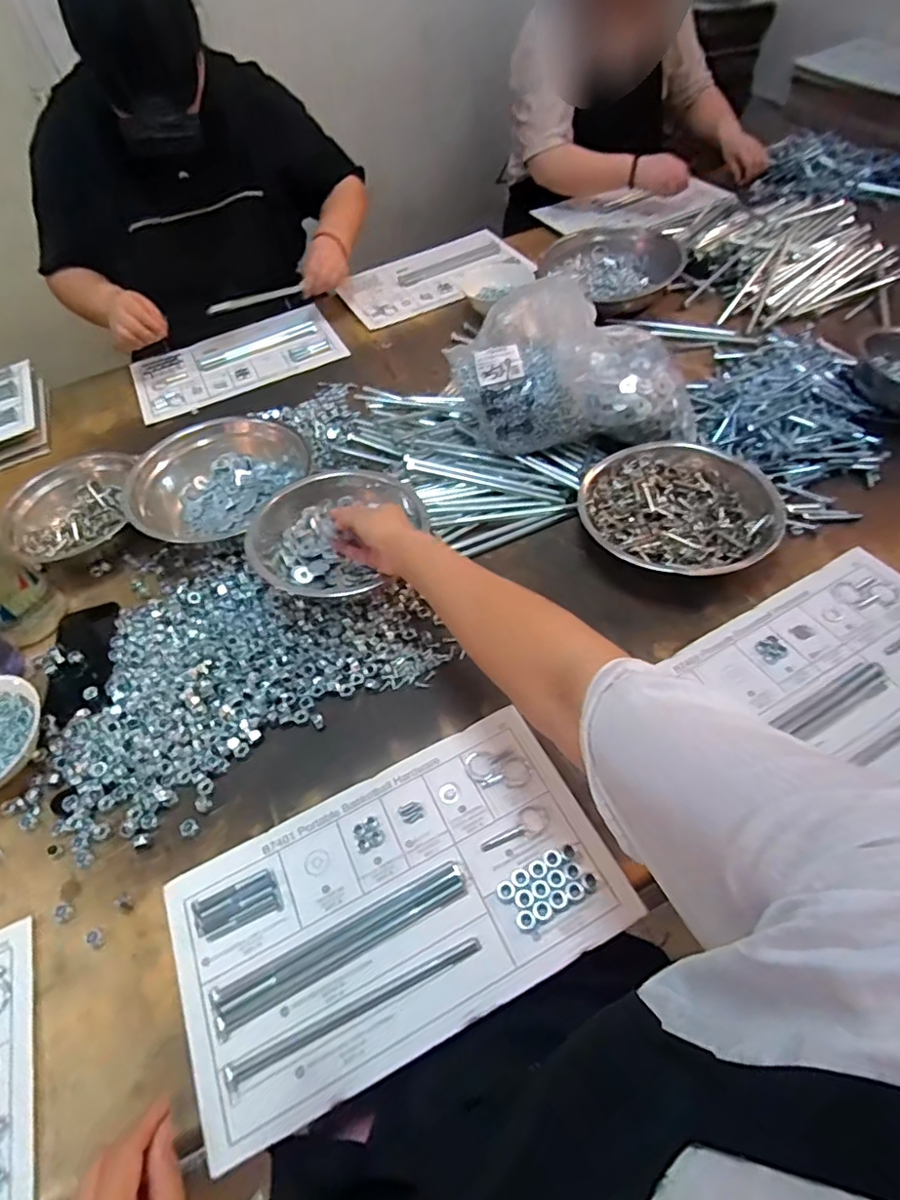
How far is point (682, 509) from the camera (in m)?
0.711
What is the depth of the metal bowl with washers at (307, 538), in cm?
72.2
